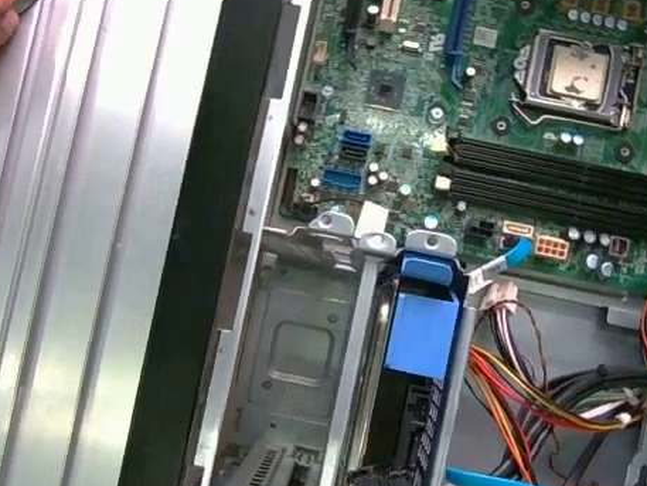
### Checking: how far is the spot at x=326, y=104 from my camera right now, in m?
approx. 0.342 m

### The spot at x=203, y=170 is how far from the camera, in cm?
approx. 18.0 cm

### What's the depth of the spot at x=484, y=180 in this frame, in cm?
approx. 32.6 cm

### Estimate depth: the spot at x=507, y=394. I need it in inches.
approx. 10.3 in

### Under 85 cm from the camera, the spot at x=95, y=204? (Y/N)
Y

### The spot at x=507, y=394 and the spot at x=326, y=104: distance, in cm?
approx. 19.5 cm

